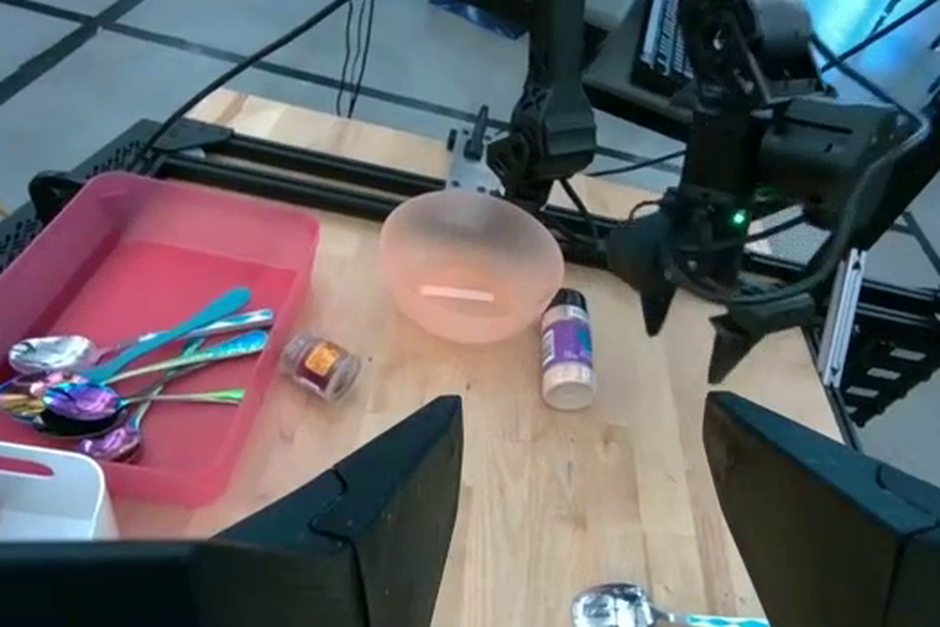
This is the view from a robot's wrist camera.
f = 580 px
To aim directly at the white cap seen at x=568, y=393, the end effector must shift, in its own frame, down.
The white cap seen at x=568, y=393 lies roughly 40.5cm from the fingertips.
